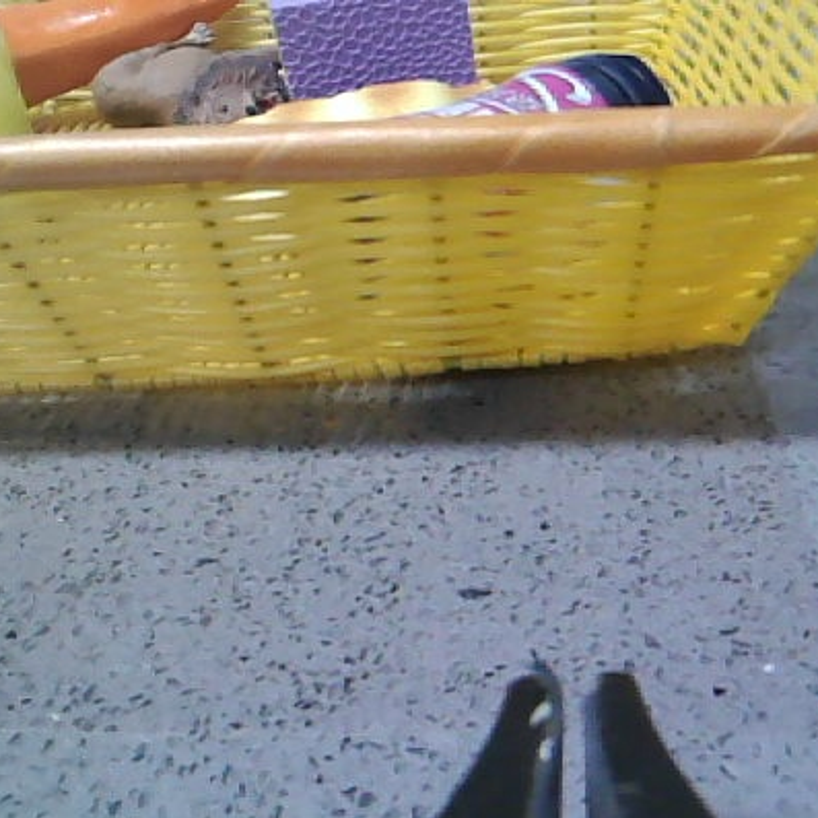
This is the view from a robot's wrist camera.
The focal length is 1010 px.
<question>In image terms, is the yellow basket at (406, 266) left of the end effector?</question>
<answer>Yes.</answer>
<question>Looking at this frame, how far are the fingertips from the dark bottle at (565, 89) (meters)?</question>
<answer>Around 0.177 m.</answer>
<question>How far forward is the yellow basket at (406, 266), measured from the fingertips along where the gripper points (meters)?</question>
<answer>Around 0.104 m.</answer>
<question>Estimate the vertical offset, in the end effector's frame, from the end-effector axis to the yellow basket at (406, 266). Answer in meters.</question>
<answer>Up: 0.039 m.</answer>
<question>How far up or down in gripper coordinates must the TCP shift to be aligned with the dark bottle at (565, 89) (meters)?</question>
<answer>Up: 0.072 m.</answer>
